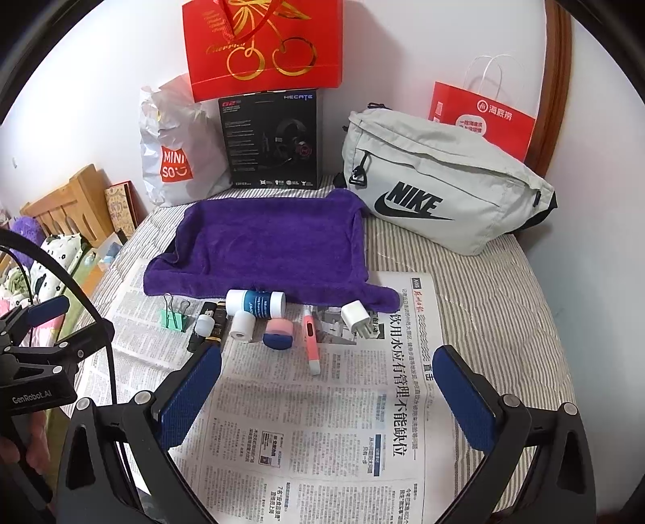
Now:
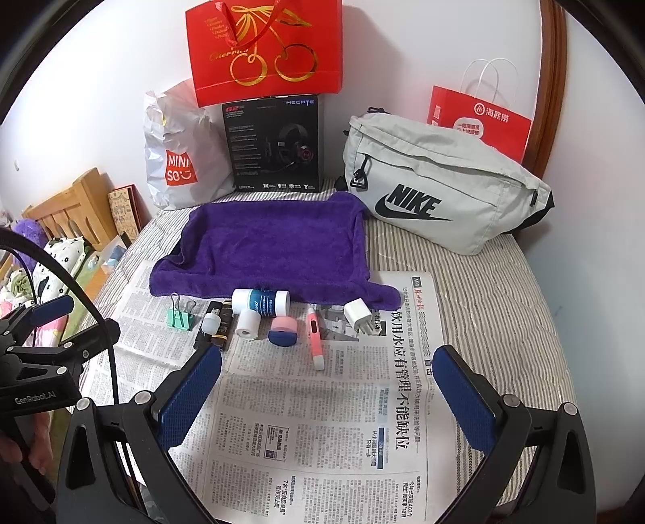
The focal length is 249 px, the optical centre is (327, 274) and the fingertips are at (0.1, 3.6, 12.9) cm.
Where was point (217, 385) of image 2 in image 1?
[214, 387]
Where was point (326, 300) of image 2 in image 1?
[323, 301]
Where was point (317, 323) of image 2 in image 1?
[313, 326]
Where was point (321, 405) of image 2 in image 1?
[317, 411]
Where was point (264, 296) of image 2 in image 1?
[259, 297]
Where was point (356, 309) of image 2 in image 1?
[353, 312]
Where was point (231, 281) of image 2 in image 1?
[226, 281]
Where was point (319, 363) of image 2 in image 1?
[315, 368]
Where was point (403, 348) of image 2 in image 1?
[402, 352]
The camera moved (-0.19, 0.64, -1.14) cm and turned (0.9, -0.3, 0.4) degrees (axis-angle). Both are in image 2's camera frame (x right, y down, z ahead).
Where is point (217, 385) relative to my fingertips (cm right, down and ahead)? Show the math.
In image 1: (214, 387)
Lens distortion: too large to triangulate
Depth ≈ 25.7 cm
Right of the camera ≈ -13.3 cm
Down from the camera ≈ 13.4 cm
Offset = (right, down, depth) - fingertips = (-13.3, 13.4, 25.7) - (0.1, 3.6, 12.9) = (-13.4, 9.8, 12.8) cm
Would the fingertips close on that exact spot? no
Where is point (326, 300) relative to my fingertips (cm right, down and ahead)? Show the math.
In image 1: (323, 301)
Lens distortion: small
Without the rotation = (323, 301) rotated by (-0.9, 0.3, -0.4) degrees = (325, 305)
Parallax in y = 305 - 300 = 5 px, too small to triangulate
Depth ≈ 34.2 cm
Right of the camera = (x - centre x) × depth / focal length = (326 - 327) × 34.2 / 249 = -0.1 cm
Down from the camera = (y - centre y) × depth / focal length = (300 - 274) × 34.2 / 249 = 3.6 cm
Offset = (right, down, depth) - fingertips = (-0.1, 3.6, 34.2) - (0.1, 3.6, 12.9) = (-0.2, 0.0, 21.3) cm
Would the fingertips close on that exact spot? no
